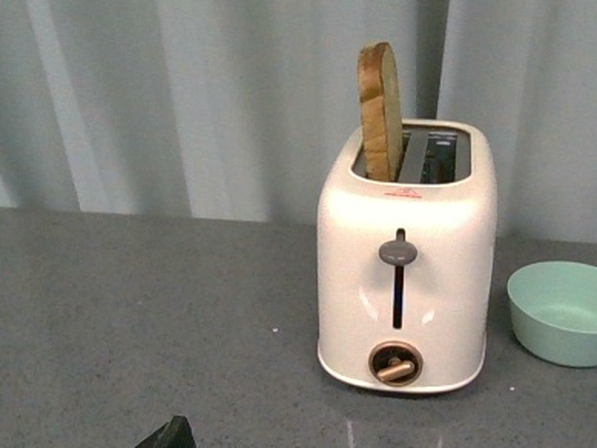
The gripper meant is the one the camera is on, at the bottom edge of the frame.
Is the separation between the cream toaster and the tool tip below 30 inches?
yes
